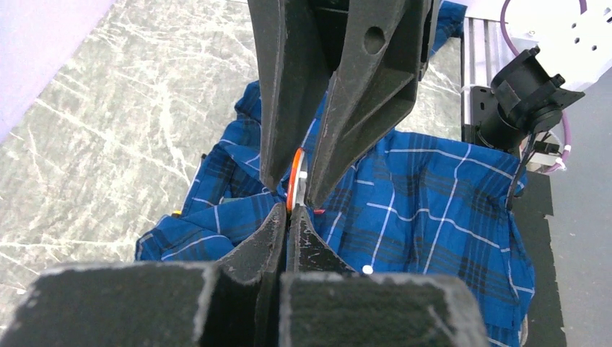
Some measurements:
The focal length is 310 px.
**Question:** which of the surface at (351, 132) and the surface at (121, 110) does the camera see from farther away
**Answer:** the surface at (121, 110)

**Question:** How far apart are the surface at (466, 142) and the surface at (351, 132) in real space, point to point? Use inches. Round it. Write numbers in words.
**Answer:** fourteen inches

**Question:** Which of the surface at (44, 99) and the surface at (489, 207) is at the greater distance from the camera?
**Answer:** the surface at (44, 99)

